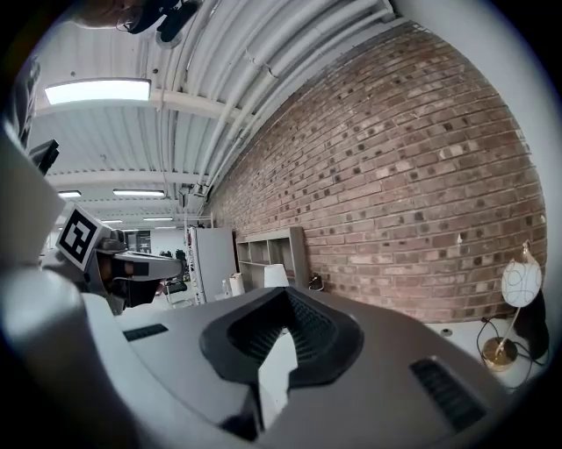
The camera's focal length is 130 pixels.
How much distance separates the camera from the point at (271, 174)? Roughly is fine. Use a full sentence.
=> The camera depth at the point at (271, 174) is 4 ft.
How much distance separates the camera from the point at (259, 174)? Roughly is fine. Use a full sentence.
=> The camera depth at the point at (259, 174) is 4 ft.
How much distance separates the camera from the point at (234, 236)? Roughly is fine. Use a full sentence.
=> The camera depth at the point at (234, 236) is 6 ft.
How much distance separates the camera from the point at (185, 136)? Roughly is fine. Use a full sentence.
=> The camera depth at the point at (185, 136) is 5 ft.
